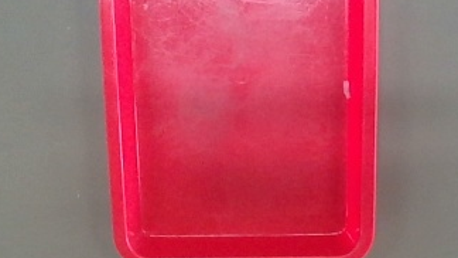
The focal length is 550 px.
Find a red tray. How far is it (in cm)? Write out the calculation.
Position in the image: (241, 37)
Opposite edges: (106, 102), (375, 98)
Span in pixels = √((375 - 106)² + (102 - 98)²) = 269 px
Actual span ≈ 26.3 cm
Distance = focal length · actual span / span in pixels = 550 · 26.3 / 269 = 53.8 cm
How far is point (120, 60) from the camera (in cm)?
53.7
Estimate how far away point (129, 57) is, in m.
0.552
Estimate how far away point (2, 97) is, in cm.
56.7
